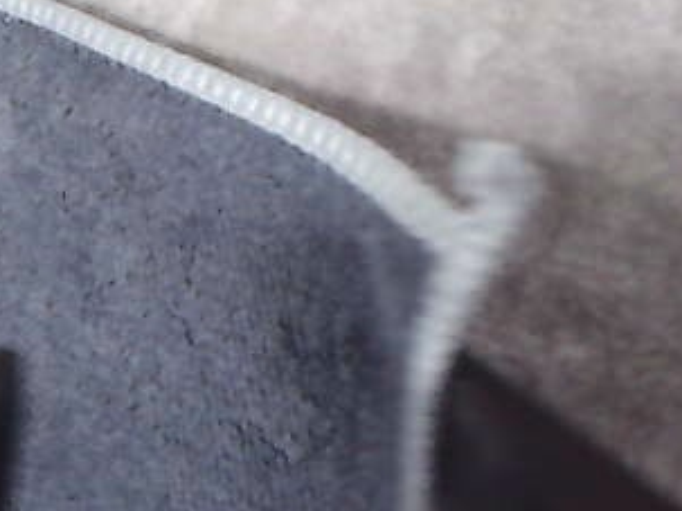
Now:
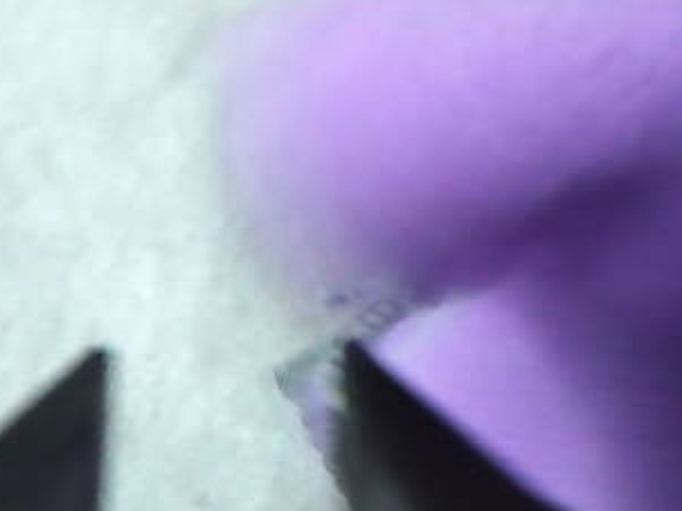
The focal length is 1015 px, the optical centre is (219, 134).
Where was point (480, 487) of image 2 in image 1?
on the gripper
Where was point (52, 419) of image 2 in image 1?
on the gripper
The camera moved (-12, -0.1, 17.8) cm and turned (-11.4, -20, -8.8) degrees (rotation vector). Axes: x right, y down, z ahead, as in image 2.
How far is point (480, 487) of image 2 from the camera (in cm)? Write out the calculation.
Same point in image 1: it moves with the camera, so can't triangulate
Depth: about 8.9 cm
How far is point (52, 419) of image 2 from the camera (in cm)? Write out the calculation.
Same point in image 1: it moves with the camera, so can't triangulate
Depth: about 10.2 cm
